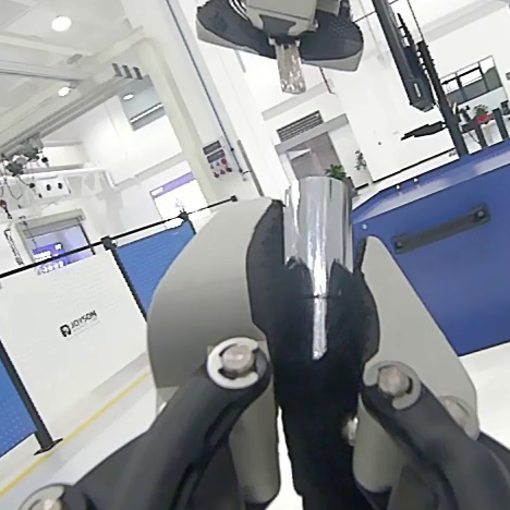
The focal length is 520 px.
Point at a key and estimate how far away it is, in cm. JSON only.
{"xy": [292, 70], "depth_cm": 17.1}
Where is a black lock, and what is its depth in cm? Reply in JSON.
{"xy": [324, 416], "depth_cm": 11.0}
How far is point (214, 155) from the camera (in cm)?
588.8
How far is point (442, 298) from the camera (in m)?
0.748
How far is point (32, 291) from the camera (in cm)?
370.7
